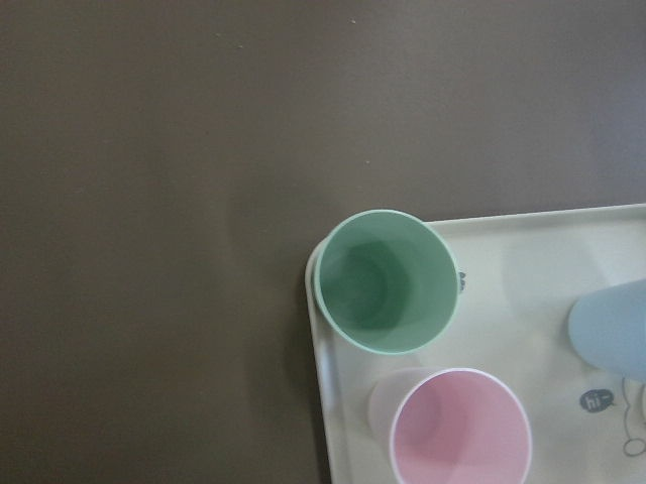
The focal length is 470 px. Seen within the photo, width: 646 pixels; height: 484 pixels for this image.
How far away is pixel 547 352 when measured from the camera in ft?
1.121

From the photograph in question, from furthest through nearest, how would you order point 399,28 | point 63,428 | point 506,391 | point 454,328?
point 399,28 > point 454,328 > point 63,428 > point 506,391

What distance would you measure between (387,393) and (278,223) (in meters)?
0.132

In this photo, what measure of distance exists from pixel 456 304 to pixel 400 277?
6.6cm

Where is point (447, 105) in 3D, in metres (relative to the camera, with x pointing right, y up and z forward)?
(0.094, 0.106, 0.357)

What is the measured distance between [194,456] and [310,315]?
0.114 metres

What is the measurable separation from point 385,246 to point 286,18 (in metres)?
0.186

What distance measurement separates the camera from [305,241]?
1.067 feet

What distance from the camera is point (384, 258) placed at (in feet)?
1.034

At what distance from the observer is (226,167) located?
323 mm

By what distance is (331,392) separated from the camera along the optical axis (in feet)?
1.021

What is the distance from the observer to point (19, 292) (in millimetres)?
292

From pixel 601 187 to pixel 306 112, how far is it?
0.782 feet

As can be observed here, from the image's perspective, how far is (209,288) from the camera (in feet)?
1.018

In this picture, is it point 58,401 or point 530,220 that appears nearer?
point 58,401

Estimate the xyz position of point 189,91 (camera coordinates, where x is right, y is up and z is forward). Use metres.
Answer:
(-0.093, 0.107, 0.326)

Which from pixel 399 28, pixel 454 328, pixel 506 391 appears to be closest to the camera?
pixel 506 391

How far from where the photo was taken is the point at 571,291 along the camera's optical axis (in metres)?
0.351

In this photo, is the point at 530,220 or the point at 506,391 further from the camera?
the point at 530,220

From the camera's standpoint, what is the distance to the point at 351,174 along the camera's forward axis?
1.107 ft

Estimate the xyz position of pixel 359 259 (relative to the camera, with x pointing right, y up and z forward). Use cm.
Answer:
(2.5, -1.0, 32.5)
